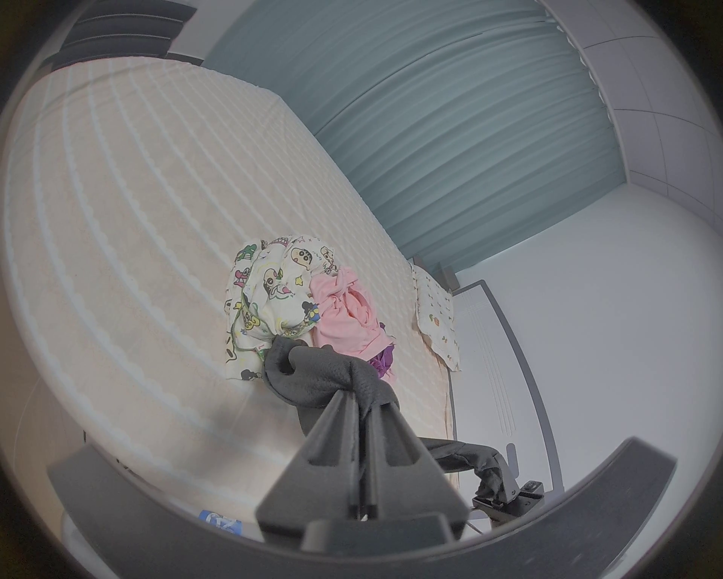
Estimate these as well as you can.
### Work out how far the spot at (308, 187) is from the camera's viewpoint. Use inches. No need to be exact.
Somewhere near 27 inches.

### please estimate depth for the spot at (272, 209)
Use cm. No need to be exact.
It's roughly 47 centimetres from the lens.

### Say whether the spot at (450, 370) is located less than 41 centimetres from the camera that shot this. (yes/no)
No.

